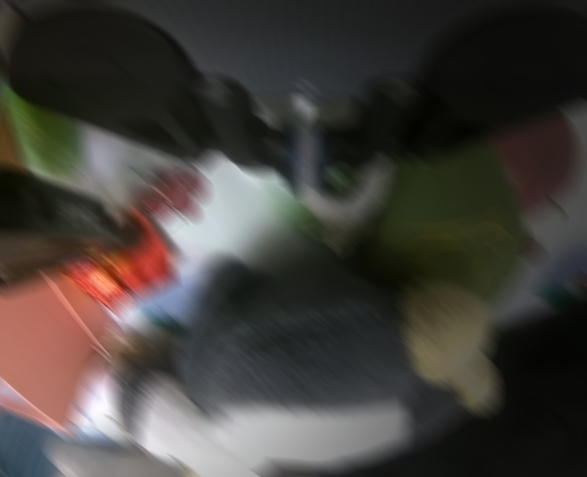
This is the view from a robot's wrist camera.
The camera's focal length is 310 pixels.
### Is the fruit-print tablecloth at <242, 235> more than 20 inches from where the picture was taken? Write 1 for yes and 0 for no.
0

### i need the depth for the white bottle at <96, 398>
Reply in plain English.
The z-distance from the camera to the white bottle at <96, 398> is 10 inches.

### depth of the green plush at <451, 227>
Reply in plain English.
The green plush at <451, 227> has a depth from the camera of 5 inches.

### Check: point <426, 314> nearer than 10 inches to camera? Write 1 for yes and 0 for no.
1

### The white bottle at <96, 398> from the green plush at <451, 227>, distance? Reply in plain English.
The straight-line distance between the white bottle at <96, 398> and the green plush at <451, 227> is 14 inches.

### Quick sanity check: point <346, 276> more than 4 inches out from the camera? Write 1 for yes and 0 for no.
1

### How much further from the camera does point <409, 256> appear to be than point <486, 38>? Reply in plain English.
The difference in camera distance, point <409, 256> minus point <486, 38>, is 4 inches.

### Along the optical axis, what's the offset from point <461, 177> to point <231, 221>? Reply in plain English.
The depth of point <231, 221> exceeds that of point <461, 177> by 3 inches.

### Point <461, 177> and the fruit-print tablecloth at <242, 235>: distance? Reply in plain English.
The actual distance between point <461, 177> and the fruit-print tablecloth at <242, 235> is close to 5 inches.

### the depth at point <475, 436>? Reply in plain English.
Along the camera's viewing axis, point <475, 436> is 8 inches out.

